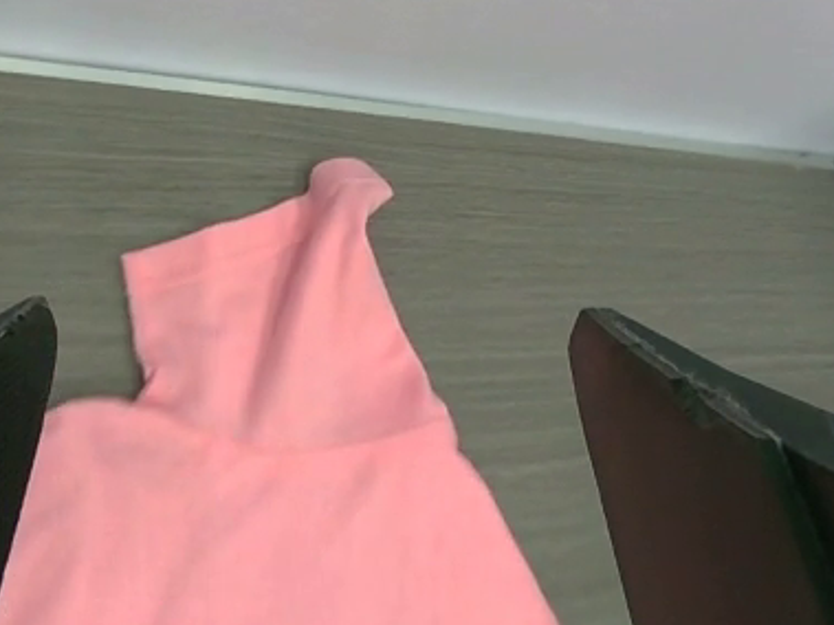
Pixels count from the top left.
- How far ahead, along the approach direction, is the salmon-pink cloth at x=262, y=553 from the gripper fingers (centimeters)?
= 4.4
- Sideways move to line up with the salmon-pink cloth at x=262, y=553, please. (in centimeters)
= left by 3.0
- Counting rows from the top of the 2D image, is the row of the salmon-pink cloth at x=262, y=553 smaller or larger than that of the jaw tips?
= larger
